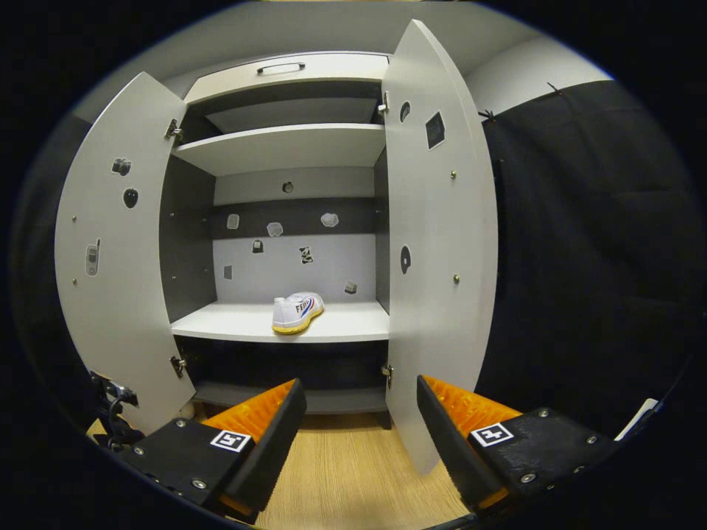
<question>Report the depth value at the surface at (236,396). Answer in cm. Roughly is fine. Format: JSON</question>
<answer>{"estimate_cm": 43}</answer>
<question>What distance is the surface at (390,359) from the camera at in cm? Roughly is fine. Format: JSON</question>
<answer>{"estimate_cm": 41}</answer>
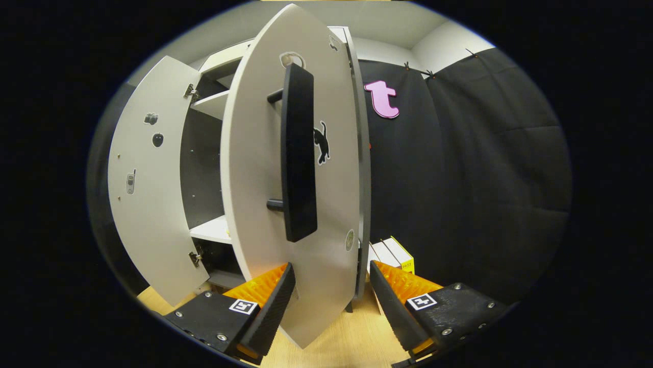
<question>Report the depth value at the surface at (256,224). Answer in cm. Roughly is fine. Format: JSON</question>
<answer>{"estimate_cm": 12}</answer>
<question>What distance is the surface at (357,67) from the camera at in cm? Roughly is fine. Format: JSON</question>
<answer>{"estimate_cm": 29}</answer>
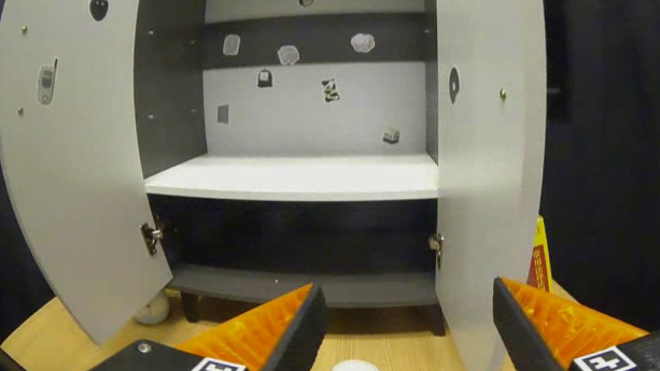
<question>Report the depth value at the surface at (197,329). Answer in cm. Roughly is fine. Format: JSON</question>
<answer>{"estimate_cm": 63}</answer>
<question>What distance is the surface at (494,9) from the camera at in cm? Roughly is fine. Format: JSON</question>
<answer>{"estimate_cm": 19}</answer>
